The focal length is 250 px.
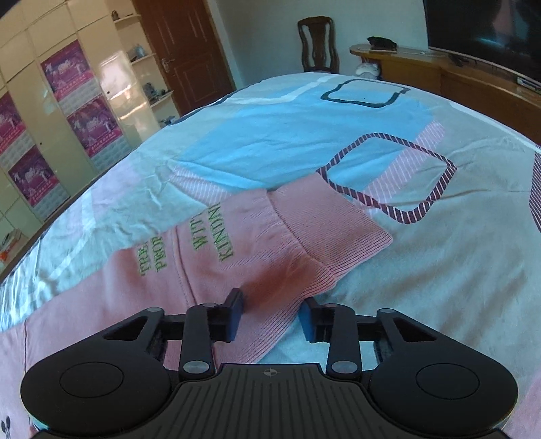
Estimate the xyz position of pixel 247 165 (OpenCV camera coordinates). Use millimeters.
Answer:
(-26, -75, 271)

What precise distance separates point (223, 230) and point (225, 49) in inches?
128.54

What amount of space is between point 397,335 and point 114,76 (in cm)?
251.4

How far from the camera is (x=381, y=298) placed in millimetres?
142

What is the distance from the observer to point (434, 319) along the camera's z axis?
0.12 metres

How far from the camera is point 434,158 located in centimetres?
19.5

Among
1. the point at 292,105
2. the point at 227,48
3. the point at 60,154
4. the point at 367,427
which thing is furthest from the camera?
the point at 227,48

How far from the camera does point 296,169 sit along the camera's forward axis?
0.24 metres

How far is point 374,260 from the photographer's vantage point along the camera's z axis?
0.16 meters

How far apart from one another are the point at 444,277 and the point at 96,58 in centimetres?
255.4

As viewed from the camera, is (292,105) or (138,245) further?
(292,105)

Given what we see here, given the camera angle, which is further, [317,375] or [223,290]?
[223,290]

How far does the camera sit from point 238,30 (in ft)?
7.24

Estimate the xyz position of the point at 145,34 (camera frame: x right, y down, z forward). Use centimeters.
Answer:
(-134.1, -213.6, 180.2)

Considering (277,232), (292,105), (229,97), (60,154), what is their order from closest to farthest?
1. (277,232)
2. (292,105)
3. (229,97)
4. (60,154)

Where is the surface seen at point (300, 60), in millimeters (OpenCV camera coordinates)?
(286, -1667, 1995)

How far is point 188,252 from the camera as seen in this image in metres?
0.21

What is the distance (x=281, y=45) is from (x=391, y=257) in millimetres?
2655

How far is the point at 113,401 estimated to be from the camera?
3.8 centimetres

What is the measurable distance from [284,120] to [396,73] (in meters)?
1.26

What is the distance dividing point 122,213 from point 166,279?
0.16m

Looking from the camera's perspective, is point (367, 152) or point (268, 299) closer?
point (268, 299)

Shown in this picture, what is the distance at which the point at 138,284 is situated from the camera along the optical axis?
0.653 feet
